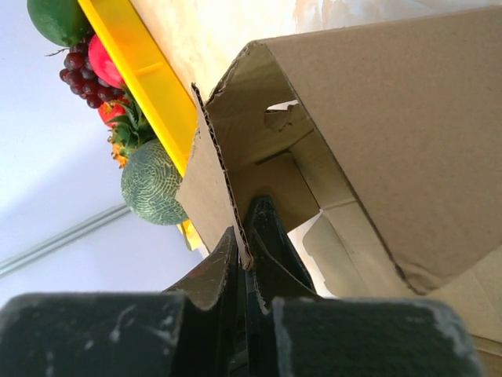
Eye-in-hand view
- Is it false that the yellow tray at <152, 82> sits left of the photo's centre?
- No
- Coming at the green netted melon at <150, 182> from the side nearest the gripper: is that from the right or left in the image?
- Right
